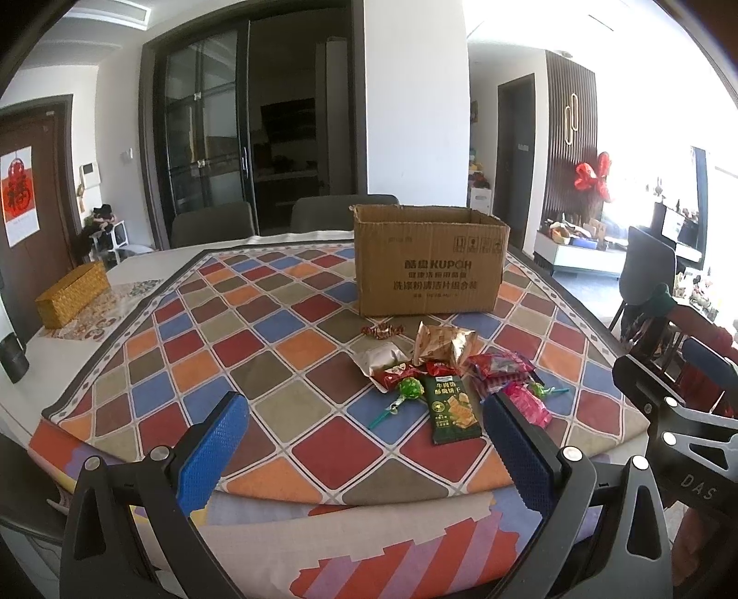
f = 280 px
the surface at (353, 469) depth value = 9.1 inches
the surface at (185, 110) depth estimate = 49.0 inches
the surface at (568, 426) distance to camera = 9.4 inches
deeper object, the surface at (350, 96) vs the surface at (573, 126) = The surface at (573, 126)
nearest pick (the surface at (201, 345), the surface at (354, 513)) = The surface at (354, 513)
